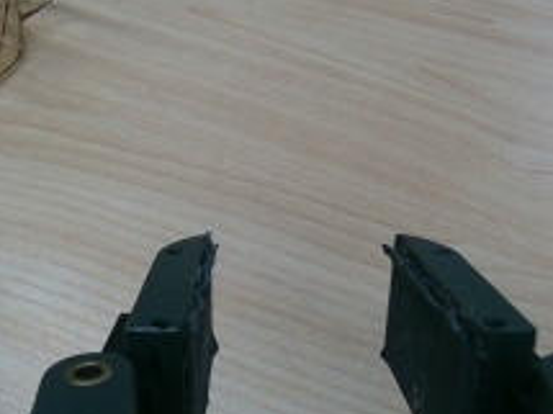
Prompt: If you measured from the camera, how much farther would point column 520, row 245 be than point column 320, row 392?
Response: 4.1 centimeters

Prompt: From where this photo was taken, how far away is point column 507, row 245?
Response: 19.4 centimeters

Prompt: Give the depth of point column 209, row 173 relative to the camera.
Response: 20.6 centimeters

Prompt: Point column 271, row 407 is how far from the camera?
Response: 14.9 centimeters

Prompt: What depth does the camera see point column 93, row 284 at?
Response: 17.1 centimeters

Prompt: In this picture, how far from the camera is point column 536, row 304?
Response: 17.8 centimeters

Prompt: How long would a straight line from point column 271, row 407 to point column 536, row 304 be?
Response: 9.2 centimeters

